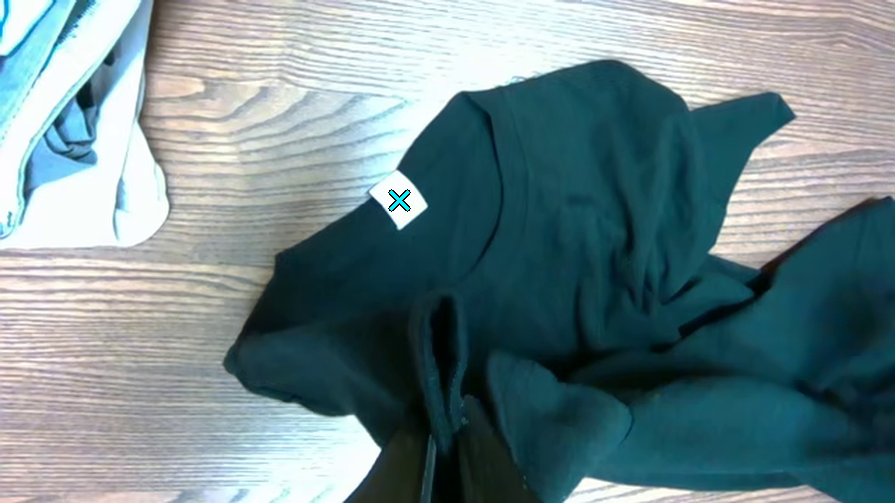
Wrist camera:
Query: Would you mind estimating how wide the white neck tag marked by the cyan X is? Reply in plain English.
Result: Width-wise, the white neck tag marked by the cyan X comes in at 0.035 m.
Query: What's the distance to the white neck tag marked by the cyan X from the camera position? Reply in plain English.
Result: From where the picture was taken, the white neck tag marked by the cyan X is about 0.317 m away.
